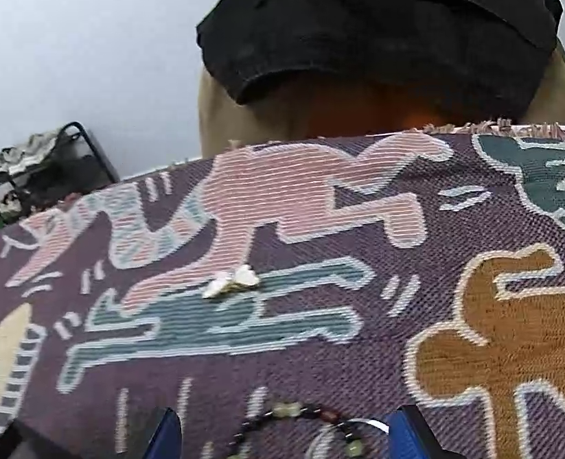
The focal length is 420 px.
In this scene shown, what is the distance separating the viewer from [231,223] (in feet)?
1.131

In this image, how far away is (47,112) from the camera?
1686 mm

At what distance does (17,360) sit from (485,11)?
2.019 ft

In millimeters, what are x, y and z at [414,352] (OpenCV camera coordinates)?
(72, 65, 214)

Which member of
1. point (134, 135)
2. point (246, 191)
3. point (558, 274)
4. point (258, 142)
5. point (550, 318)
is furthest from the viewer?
point (134, 135)

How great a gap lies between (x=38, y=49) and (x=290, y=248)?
175.4 cm

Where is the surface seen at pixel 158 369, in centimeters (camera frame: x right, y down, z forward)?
(-8.1, 8.9, 25.7)

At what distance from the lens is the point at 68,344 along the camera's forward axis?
0.984 ft

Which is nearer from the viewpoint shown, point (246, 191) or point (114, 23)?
point (246, 191)

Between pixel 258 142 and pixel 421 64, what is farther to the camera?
pixel 258 142

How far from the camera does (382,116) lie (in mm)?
606

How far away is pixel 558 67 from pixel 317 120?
34.0cm

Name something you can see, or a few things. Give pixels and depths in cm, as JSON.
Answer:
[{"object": "purple woven figure-patterned cloth", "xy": [517, 220], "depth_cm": 26.5}]

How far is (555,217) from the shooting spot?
0.843 ft

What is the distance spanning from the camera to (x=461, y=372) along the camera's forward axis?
0.199m

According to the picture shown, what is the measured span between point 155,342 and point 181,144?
5.396ft

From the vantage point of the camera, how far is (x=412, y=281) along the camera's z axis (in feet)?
0.826

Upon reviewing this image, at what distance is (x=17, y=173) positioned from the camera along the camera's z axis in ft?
5.390
